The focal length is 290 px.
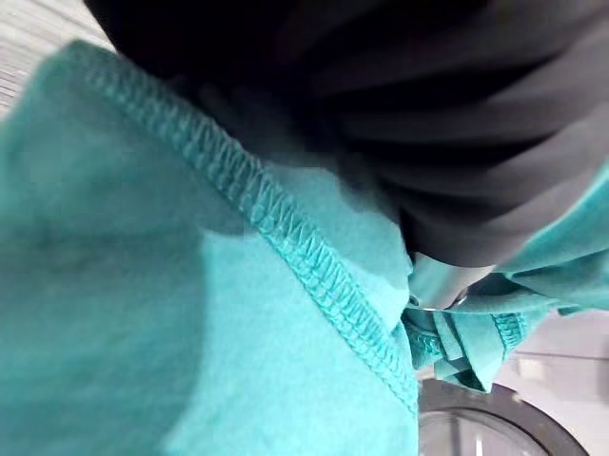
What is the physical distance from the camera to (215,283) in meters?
0.063

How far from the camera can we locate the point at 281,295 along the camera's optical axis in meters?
0.069

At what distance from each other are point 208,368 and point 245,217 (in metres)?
0.034

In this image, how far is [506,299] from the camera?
0.104 m

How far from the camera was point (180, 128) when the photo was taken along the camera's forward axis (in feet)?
0.198

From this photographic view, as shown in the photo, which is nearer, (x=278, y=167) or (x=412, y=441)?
(x=278, y=167)

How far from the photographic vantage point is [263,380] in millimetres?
68

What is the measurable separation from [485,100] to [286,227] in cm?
4.4

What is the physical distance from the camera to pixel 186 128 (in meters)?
0.061

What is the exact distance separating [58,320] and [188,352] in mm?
24

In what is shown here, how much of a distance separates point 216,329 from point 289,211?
1.22 inches

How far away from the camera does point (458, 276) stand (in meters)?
0.078

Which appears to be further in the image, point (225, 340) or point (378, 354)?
point (378, 354)

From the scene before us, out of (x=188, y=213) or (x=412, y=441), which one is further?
(x=412, y=441)

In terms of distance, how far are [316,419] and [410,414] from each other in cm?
3.9

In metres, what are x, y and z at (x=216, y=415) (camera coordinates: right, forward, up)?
(-0.020, 0.061, -0.037)

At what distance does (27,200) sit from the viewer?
0.054 meters

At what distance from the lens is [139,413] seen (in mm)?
55

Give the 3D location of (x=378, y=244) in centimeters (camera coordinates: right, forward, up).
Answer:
(1.8, 7.6, -0.2)

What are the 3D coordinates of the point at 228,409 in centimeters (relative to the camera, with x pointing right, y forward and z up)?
(-1.8, 6.3, -3.7)
